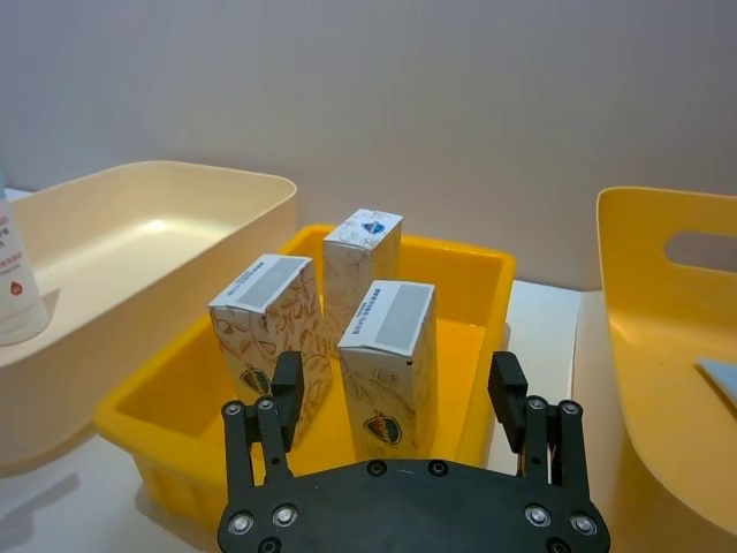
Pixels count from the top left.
Q1. Distance of the point at (x=234, y=301) from the lens in m?
A1. 0.237 metres.

Q2. How long would a straight line from the point at (x=485, y=181) to the point at (x=518, y=411) be in m?
A2. 0.313 metres.

Q3. What's the distance to the point at (x=333, y=328) from the camera position in m?
A3. 0.330 metres.

Q4. Tell me the distance from the viewpoint to the point at (x=485, y=181). (in m)
A4. 0.425 metres.

Q5. Ranking the point at (x=303, y=69) and the point at (x=437, y=470) by distance from the camera, which comes out farther?
A5. The point at (x=303, y=69).

